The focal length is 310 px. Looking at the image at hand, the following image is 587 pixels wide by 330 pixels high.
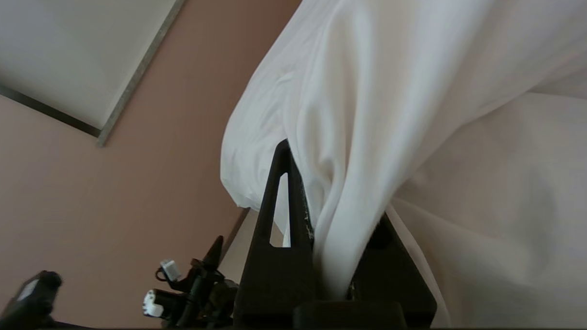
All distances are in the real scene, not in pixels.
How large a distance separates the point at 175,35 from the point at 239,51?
0.335 meters

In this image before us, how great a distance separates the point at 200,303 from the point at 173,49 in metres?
1.327

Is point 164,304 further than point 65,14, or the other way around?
point 65,14

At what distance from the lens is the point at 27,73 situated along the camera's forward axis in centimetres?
134.2

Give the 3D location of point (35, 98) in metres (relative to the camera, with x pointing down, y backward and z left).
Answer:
(-0.297, -1.373, 1.160)

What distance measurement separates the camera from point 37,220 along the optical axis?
146.8cm

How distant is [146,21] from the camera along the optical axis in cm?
148.7

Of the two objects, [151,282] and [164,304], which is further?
[151,282]

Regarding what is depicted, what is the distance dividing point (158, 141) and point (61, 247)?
716 millimetres

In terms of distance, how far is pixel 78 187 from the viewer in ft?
4.962

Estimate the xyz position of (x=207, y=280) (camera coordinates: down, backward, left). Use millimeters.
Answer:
(256, -680, 189)

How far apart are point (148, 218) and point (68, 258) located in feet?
1.374

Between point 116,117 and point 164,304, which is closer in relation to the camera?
point 164,304

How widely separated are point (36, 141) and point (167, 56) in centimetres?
72.1

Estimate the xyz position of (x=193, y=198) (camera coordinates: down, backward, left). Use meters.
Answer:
(0.190, -1.766, 0.570)

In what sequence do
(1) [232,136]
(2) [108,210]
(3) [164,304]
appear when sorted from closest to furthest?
1. (3) [164,304]
2. (1) [232,136]
3. (2) [108,210]

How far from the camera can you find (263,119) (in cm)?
94.1

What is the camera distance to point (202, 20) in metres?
1.592

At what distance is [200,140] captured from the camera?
1.712 metres

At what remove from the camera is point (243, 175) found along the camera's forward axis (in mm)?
978

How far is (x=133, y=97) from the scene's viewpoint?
5.030ft

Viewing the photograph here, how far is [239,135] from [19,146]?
3.609ft

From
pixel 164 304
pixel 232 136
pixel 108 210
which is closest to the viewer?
pixel 164 304
